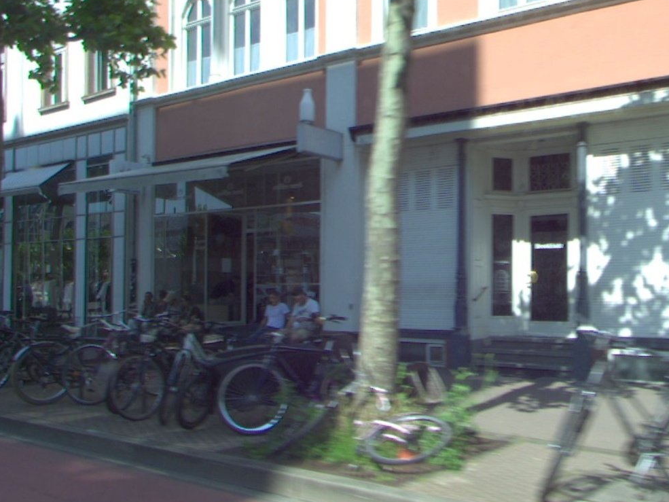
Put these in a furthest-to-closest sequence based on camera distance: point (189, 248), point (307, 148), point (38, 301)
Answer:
1. point (38, 301)
2. point (189, 248)
3. point (307, 148)

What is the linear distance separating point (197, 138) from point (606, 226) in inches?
375

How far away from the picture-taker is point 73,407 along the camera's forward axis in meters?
8.53

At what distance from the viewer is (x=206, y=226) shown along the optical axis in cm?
1523

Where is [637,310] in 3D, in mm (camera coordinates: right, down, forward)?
(4497, 844, 9355)

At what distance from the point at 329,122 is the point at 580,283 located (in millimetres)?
5823

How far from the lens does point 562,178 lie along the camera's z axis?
15.5 m

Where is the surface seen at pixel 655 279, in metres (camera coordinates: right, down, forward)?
(4.70, 0.40, 9.20)

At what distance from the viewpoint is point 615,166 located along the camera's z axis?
9639mm

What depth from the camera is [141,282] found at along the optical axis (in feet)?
54.8

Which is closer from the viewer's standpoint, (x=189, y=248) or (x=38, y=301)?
(x=189, y=248)

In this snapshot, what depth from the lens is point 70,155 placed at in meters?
18.6

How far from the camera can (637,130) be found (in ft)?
31.1

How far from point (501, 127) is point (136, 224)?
973cm

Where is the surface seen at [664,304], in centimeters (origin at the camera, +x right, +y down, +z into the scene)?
(480, 74, 911)

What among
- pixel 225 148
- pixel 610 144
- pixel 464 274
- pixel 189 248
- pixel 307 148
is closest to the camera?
pixel 610 144

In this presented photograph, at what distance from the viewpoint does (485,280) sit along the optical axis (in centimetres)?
1157

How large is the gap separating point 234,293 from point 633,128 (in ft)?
31.5

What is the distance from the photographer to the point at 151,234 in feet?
54.2

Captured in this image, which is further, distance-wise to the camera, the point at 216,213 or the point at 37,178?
the point at 37,178

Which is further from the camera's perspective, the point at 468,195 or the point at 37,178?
the point at 37,178

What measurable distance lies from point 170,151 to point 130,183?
330cm

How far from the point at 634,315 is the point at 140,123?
40.4ft
